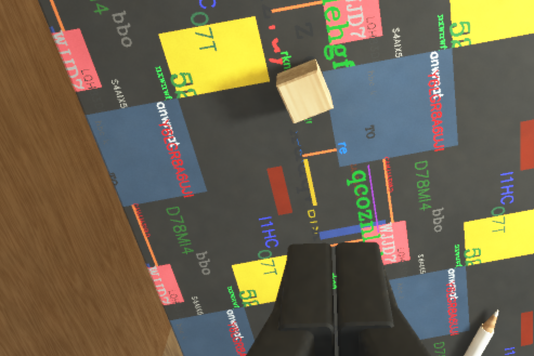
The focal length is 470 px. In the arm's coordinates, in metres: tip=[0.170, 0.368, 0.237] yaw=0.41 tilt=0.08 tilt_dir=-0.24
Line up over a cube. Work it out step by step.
Cube: at (303, 91)
Spot straight below the gripper: (311, 92)
Gap right in the image ≈ -0.004 m
Gap up in the image ≈ 0.001 m
Image right, in the arm's axes = (cos(yaw), sin(yaw)) = (cos(0.41), sin(0.41)) = (0.917, 0.399)
Image up, in the arm's axes = (-sin(yaw), cos(yaw)) = (-0.399, 0.917)
Move = gap right * image right + gap up * image up = -0.004 * (0.917, 0.399) + 0.001 * (-0.399, 0.917) = (-0.004, -0.001) m
Target = tip + move = (0.170, 0.368) + (-0.004, -0.001) = (0.166, 0.367) m
Length of the move = sqrt((-0.004)^2 + (-0.001)^2) = 0.004 m
Already lined up (within 0.02 m)? 0.004 < 0.02, so yes
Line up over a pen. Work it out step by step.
Pen: at (474, 351)
Spot straight below the gripper: (311, 92)
Gap right in the image ≈ 0.119 m
Gap up in the image ≈ -0.226 m
Image right, in the arm's axes = (cos(yaw), sin(yaw)) = (cos(0.41), sin(0.41)) = (0.917, 0.399)
Image up, in the arm's axes = (-sin(yaw), cos(yaw)) = (-0.399, 0.917)
Move = gap right * image right + gap up * image up = 0.119 * (0.917, 0.399) + (-0.226) * (-0.399, 0.917) = (0.199, -0.160) m
Target = tip + move = (0.170, 0.368) + (0.199, -0.160) = (0.369, 0.208) m
Length of the move = sqrt(0.199^2 + (-0.160)^2) = 0.255 m
Already lined up (within 0.02 m)? 0.255 >= 0.02, so no
